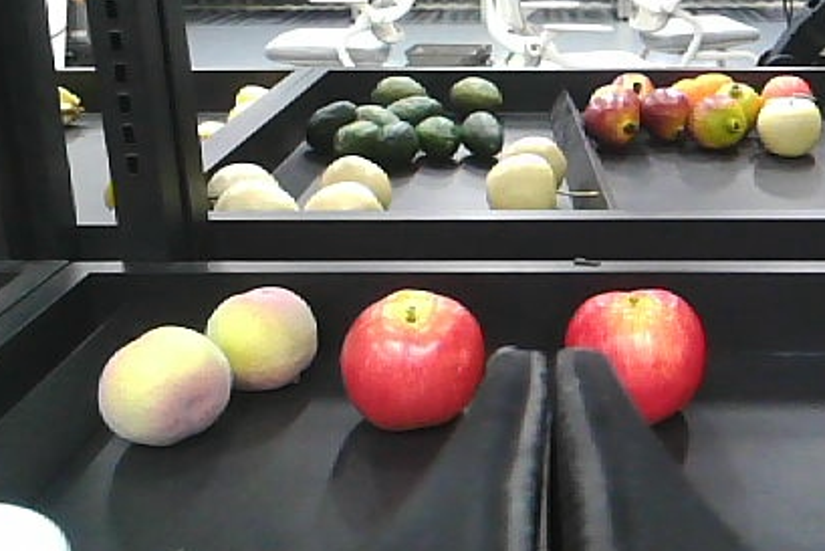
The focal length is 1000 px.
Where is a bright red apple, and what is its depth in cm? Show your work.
Location: (666, 109)
Edge pixels: (665, 87), (665, 140)
Apparent size = 140 − 87 = 53 px
Real size ≈ 7.4 cm
Distance = focal length × real size ÷ apparent size = 1000 × 7.4 ÷ 53 = 139.6 cm
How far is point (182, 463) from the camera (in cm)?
66.0
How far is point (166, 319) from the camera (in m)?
0.807
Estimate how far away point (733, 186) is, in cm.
121.2
